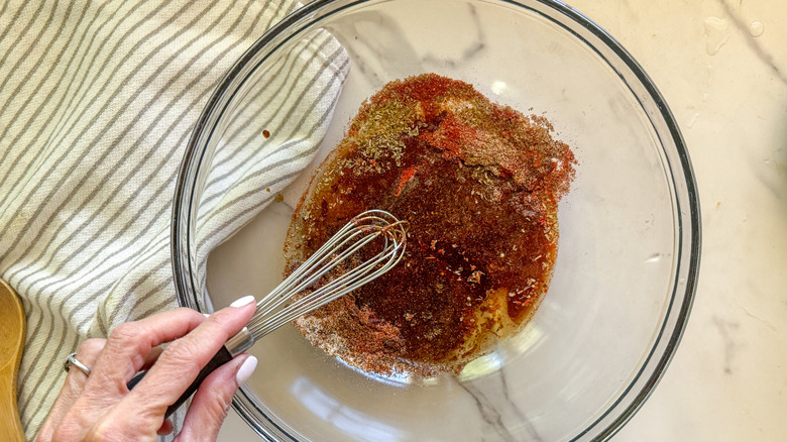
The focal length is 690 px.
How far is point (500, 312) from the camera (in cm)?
37.2
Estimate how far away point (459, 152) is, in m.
0.37
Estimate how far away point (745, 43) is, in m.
0.37
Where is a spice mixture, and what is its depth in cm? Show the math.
Pixel: (452, 225)
Edge pixels: (385, 372), (482, 96)
Size in pixels = √((482 − 385)² + (372 − 96)²) = 293 px
Physical size ≈ 15.5 cm
Depth = focal length × physical size / size in pixels = 690 × 15.5 / 293 = 36.5 cm
